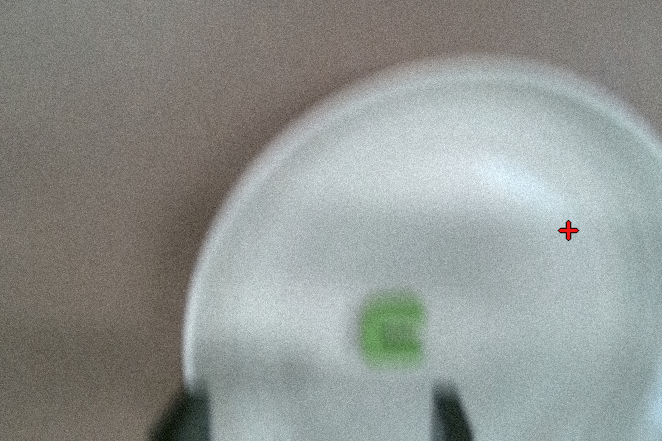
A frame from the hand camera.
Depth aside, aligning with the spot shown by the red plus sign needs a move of 4 inches right and 2 inches up.
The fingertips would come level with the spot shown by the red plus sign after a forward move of 2 inches.
